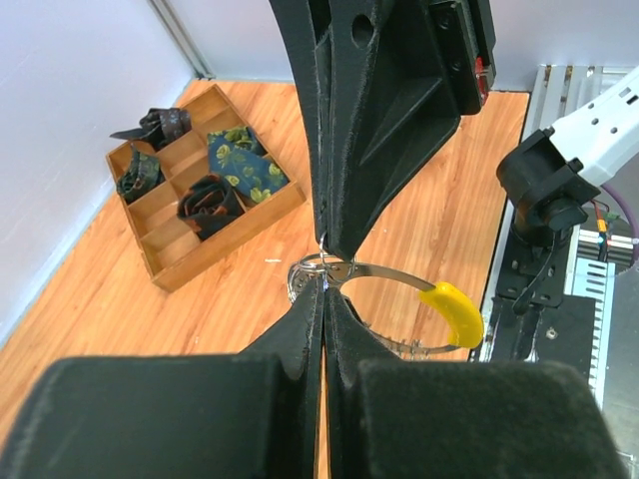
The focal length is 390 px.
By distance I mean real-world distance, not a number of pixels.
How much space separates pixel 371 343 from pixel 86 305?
27.34 inches

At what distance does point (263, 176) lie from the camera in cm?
62.4

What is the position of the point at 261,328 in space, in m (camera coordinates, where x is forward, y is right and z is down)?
(0.535, -0.089, 0.118)

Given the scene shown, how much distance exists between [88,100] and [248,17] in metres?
0.342

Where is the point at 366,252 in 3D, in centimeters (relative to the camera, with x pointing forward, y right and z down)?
(54.8, 5.8, 1.4)

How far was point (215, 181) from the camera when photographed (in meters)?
0.605

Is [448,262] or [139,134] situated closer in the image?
[448,262]

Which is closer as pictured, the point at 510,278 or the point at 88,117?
the point at 510,278

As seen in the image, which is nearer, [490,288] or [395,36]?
[395,36]

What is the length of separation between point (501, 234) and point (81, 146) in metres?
0.743

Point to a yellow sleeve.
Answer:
(453, 311)

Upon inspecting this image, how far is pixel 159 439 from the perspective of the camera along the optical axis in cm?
3.0

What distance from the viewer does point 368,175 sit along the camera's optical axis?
151mm

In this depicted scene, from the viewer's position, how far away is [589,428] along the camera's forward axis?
0.101 ft

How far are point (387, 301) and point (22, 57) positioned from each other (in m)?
0.687

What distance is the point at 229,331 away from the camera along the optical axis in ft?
1.792

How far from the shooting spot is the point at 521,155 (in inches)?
15.63

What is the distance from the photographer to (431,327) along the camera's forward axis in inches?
18.61
